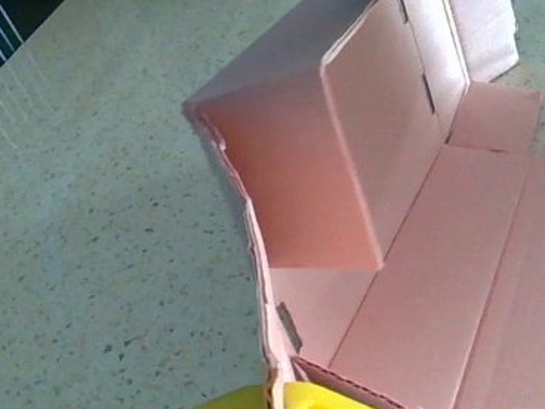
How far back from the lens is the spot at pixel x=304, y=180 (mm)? Around 123 mm
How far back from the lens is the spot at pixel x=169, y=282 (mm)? Around 265 mm
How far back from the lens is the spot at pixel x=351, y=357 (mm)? Around 195 mm
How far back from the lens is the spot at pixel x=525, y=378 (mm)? Around 178 mm
